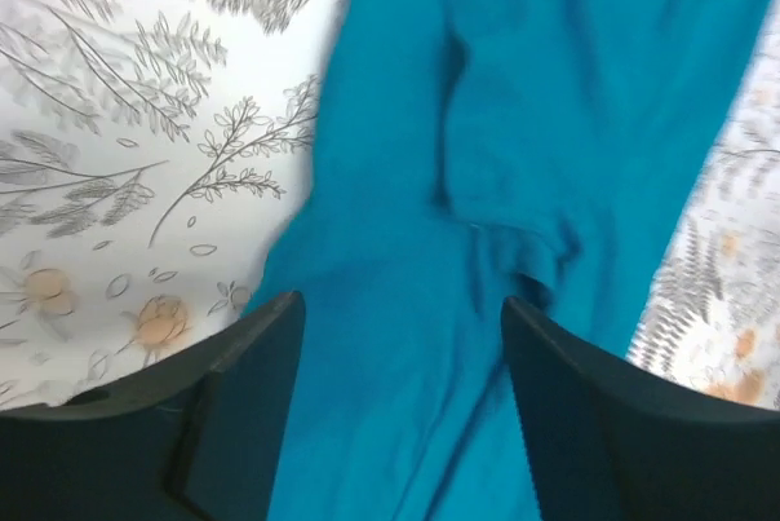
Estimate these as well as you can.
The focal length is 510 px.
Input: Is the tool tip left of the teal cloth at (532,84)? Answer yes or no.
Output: Yes
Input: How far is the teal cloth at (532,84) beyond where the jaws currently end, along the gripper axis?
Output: 0.120m
